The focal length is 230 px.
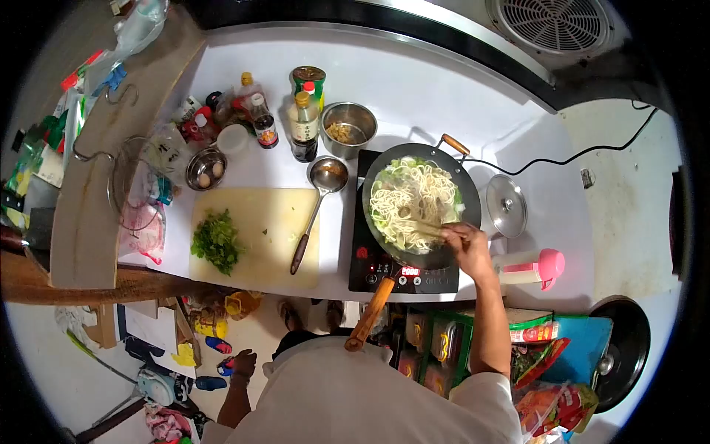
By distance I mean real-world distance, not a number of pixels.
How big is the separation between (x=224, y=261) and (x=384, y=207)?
47.0cm

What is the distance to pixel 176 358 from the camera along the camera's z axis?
948 mm

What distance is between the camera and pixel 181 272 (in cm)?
59.2

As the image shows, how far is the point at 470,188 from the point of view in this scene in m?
0.575

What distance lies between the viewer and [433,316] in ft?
2.560

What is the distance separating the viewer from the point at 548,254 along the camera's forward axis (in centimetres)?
43.1

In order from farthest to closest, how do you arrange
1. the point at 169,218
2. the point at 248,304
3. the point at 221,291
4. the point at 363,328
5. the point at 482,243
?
1. the point at 248,304
2. the point at 221,291
3. the point at 169,218
4. the point at 363,328
5. the point at 482,243

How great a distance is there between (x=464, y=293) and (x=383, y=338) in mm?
677

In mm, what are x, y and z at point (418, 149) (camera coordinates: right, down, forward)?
(222, -209, 598)

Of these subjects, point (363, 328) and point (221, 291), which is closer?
point (363, 328)

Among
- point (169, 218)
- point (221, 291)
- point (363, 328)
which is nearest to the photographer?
point (363, 328)

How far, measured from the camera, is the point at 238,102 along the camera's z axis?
0.622 meters

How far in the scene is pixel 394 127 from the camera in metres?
0.780

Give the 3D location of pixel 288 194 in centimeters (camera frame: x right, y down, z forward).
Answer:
(-16.2, -8.7, 67.8)

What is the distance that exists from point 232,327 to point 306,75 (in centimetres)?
144.2

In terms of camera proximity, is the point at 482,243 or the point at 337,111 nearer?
the point at 482,243

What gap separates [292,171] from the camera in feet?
2.342

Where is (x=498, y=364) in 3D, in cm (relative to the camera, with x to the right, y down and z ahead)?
(28.8, 25.9, 28.0)

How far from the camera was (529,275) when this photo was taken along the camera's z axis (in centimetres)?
50.1

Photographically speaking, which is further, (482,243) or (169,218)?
(169,218)

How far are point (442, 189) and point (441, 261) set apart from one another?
0.673 feet

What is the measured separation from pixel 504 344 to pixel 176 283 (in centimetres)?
114.7

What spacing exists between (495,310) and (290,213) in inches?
23.21
